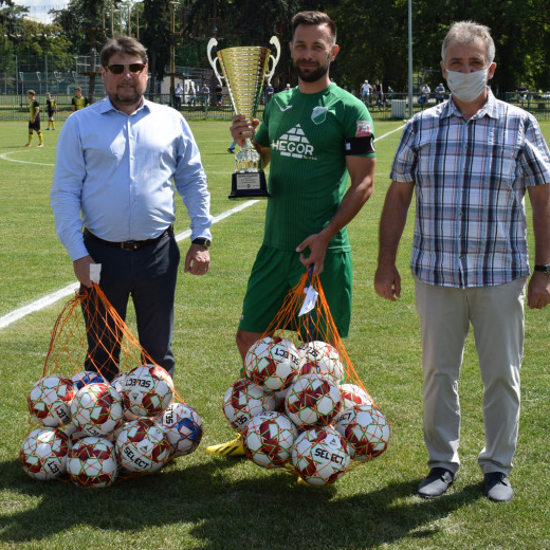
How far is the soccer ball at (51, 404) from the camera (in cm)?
453.1
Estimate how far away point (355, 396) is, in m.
4.402
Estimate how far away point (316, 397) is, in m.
4.262
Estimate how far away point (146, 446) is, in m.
4.359
